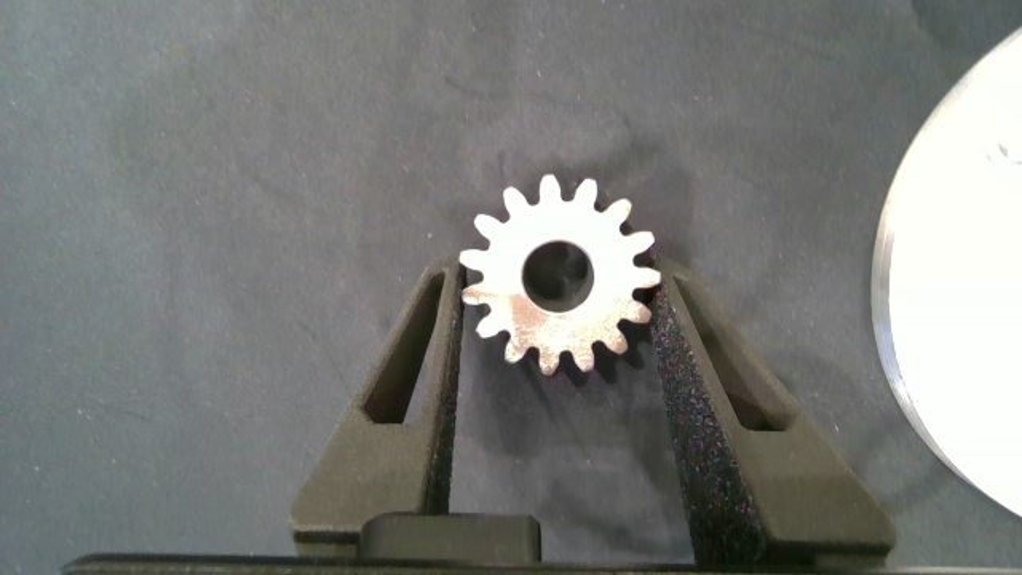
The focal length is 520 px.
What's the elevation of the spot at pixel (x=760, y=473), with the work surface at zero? 2.5 inches
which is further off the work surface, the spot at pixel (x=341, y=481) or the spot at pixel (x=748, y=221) The spot at pixel (x=341, y=481)
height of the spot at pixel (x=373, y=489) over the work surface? 2.8 inches
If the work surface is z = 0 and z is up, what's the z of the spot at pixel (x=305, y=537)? 2.9 inches
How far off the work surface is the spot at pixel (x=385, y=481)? 2.7 inches
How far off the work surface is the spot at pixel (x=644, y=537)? 0.0 inches
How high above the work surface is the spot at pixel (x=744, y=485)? 2.6 inches
